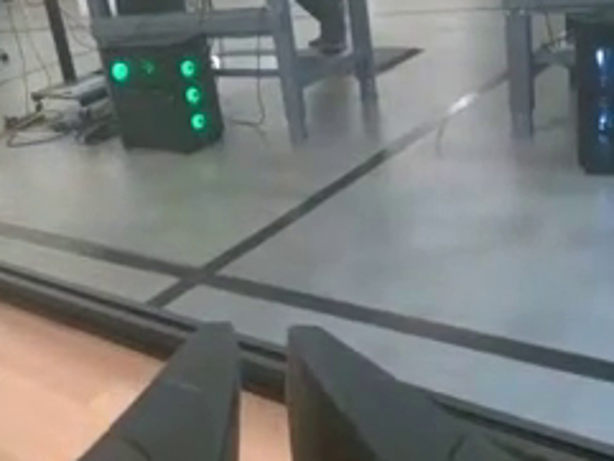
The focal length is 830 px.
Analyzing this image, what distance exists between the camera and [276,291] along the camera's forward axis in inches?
92.70

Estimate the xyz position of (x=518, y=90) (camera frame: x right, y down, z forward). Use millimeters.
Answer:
(790, -536, 3294)

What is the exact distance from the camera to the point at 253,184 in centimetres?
315.4

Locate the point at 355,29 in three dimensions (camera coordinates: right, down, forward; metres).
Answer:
(0.191, -0.857, 3.578)

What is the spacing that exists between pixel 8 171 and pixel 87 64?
33.63 inches

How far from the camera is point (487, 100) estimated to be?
3.554 metres

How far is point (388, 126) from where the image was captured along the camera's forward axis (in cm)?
352.2

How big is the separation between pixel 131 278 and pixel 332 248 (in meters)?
0.633

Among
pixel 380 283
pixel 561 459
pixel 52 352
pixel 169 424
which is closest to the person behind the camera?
pixel 169 424

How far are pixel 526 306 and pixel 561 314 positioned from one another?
3.48 inches

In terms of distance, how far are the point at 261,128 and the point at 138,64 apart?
0.638 meters

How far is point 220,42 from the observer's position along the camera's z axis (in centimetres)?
375.9

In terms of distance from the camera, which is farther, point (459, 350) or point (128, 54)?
point (128, 54)

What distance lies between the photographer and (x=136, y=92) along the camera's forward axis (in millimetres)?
3510

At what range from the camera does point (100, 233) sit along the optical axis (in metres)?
2.921

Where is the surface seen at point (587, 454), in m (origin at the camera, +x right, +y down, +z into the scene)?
(0.107, 0.087, 0.336)

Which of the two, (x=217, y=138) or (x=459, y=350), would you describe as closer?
(x=459, y=350)

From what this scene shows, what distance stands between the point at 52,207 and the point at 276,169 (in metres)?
0.918

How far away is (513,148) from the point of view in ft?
10.197

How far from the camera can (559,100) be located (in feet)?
11.403

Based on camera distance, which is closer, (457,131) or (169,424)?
(169,424)

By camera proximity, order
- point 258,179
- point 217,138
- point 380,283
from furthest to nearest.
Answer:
1. point 217,138
2. point 258,179
3. point 380,283

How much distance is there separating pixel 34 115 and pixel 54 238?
5.207ft
